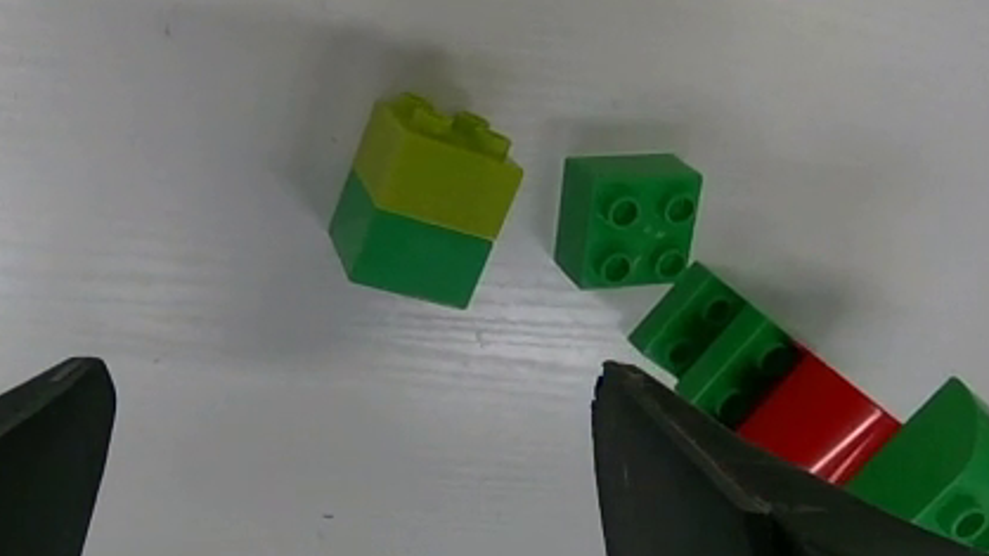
The green lego located at <625, 223> — how wide is it in reality?
A) 1.8 centimetres B) 3.5 centimetres
Answer: B
How far into the scene is the green lego located at <625, 223>, counting from the camera?
A) 13.4 centimetres B) 24.1 centimetres C) 7.5 centimetres
Answer: B
